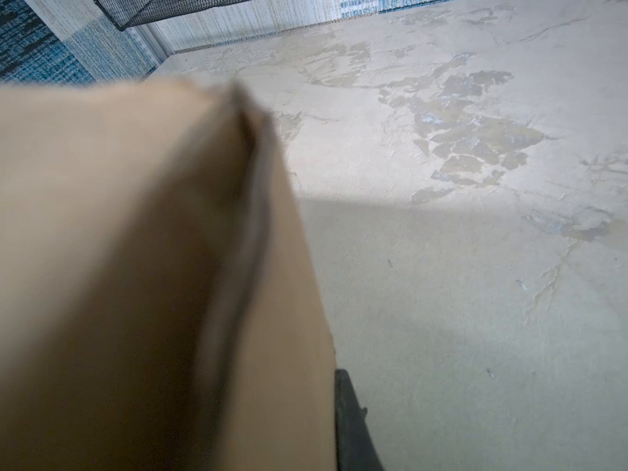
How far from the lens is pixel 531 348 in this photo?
0.443 feet

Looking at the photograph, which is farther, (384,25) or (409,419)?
(384,25)

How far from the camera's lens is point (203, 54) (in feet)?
1.750

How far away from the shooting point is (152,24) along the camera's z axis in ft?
1.935

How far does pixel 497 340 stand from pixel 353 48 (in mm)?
377

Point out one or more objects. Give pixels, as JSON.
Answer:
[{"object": "blurred box", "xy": [98, 265]}]

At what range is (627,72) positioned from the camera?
20.4 cm

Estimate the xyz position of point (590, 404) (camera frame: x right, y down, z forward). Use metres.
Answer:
(0.130, 0.074, 0.117)

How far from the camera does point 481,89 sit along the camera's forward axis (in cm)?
24.6

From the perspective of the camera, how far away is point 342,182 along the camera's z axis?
0.784 ft

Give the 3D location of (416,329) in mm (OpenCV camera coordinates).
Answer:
(63, 53, 158)

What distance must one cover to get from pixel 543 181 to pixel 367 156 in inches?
5.35

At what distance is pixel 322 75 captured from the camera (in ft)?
1.154

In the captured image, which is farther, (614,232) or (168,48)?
(168,48)

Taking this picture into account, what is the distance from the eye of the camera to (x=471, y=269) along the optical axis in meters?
0.165

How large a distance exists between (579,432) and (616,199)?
135 millimetres

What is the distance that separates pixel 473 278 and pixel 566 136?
0.454 ft

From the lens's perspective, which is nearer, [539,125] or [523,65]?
[539,125]
